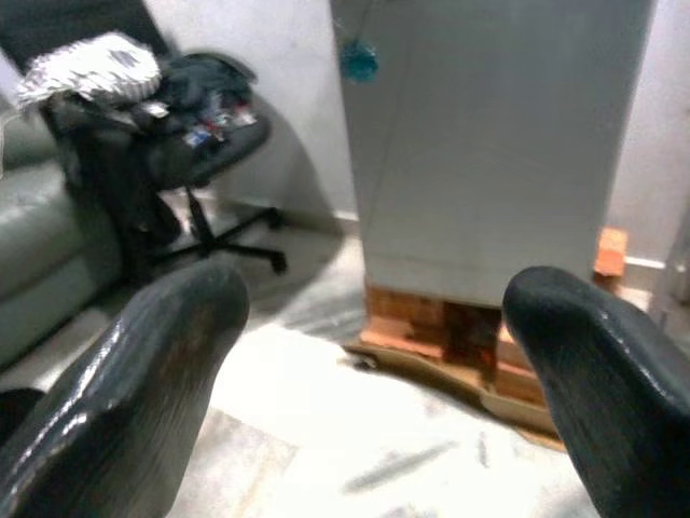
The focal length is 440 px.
In this image, the depth of the spot at pixel (390, 310) is roughly 1.103 m.
In this image, the depth of the spot at pixel (409, 221) is roughly 0.861 m.
In this image, the depth of the spot at pixel (162, 309) is roughly 0.071 m.
In this image, the depth of the spot at pixel (232, 152) is roughly 1.188 m.
